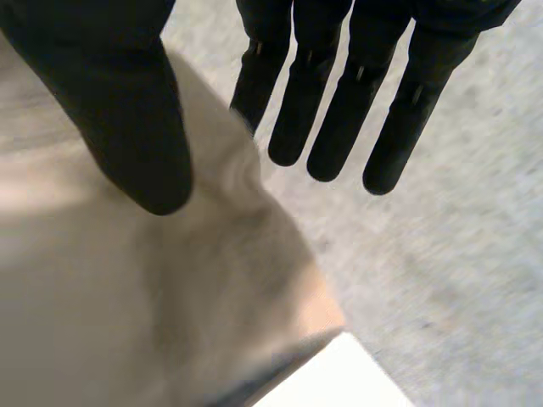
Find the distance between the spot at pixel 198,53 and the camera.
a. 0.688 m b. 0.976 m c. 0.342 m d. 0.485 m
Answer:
a
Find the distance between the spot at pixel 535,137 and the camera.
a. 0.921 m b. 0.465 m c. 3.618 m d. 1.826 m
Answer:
b
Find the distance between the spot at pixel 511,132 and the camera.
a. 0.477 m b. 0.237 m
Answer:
a
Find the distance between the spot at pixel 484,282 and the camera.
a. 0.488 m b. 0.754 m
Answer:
a
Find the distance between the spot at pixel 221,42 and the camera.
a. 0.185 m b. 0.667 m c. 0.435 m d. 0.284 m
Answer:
b
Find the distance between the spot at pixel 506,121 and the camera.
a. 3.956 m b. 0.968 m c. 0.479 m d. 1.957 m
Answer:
c
